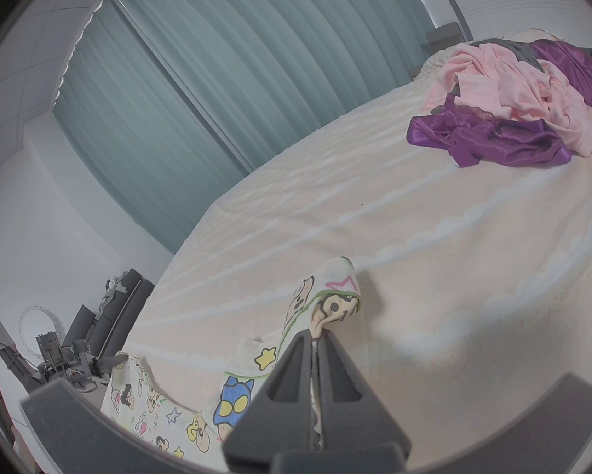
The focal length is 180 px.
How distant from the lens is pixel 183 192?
1604 millimetres

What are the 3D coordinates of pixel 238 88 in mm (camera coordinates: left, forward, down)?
(415, 1020, -1016)

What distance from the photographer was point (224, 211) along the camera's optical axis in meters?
0.719

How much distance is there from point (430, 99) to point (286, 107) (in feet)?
3.518

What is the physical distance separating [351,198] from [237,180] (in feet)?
4.748

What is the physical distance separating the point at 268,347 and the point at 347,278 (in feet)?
0.322

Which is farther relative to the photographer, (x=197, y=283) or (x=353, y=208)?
(x=197, y=283)

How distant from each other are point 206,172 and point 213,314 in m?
1.546

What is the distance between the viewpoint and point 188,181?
152.6 cm

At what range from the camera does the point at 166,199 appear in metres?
1.646

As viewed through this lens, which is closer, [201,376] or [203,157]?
[201,376]

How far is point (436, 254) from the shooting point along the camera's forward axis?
0.113 m

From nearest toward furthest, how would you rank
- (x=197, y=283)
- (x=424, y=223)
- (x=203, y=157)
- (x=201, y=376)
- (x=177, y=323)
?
(x=424, y=223) → (x=201, y=376) → (x=177, y=323) → (x=197, y=283) → (x=203, y=157)

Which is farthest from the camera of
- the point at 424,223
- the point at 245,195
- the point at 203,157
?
the point at 203,157

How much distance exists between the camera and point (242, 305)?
0.218 meters

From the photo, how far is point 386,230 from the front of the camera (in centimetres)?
16.1

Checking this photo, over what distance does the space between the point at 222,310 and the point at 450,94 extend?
477mm

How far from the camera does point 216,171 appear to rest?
4.771ft

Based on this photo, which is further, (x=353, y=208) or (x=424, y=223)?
(x=353, y=208)

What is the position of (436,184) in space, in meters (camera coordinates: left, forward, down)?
(-0.147, 0.155, -0.055)

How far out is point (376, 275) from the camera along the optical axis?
0.136m

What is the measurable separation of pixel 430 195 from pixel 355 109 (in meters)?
0.897

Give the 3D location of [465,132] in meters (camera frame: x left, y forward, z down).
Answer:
(-0.194, 0.139, -0.123)
